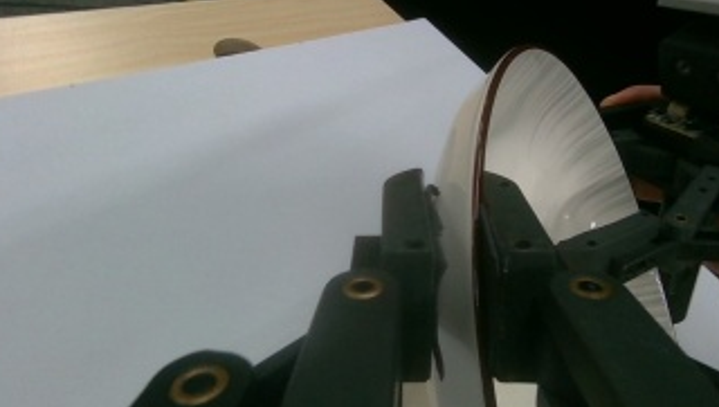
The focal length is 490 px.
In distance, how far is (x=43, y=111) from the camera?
318mm

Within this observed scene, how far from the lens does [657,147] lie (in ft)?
0.69

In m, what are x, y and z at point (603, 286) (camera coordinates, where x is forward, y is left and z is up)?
(0.068, -0.035, -0.012)

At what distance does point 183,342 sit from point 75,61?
0.809 feet

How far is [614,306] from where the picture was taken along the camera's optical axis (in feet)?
0.21

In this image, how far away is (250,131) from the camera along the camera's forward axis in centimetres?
37.1

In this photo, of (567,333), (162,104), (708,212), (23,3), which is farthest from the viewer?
(23,3)

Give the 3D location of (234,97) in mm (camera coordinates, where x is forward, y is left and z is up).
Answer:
(387, 97, 83)

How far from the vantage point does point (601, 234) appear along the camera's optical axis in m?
0.16

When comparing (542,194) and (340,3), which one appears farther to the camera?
(340,3)

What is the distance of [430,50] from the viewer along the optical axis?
0.54m

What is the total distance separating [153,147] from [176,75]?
0.08 meters

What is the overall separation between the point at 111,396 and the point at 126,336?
0.096 ft

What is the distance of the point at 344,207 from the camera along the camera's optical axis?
0.36 meters

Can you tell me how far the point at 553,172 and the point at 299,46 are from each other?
12.89 inches

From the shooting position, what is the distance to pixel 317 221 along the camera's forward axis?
342 mm

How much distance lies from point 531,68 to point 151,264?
226 millimetres

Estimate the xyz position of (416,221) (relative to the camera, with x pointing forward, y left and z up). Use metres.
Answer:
(0.086, -0.010, -0.003)

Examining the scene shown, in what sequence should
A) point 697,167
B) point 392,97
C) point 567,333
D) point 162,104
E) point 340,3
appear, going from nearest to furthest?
1. point 567,333
2. point 697,167
3. point 162,104
4. point 392,97
5. point 340,3

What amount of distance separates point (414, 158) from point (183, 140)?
0.18 m

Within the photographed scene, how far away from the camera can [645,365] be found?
53mm

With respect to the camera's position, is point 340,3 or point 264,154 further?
point 340,3

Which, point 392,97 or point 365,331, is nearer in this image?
point 365,331
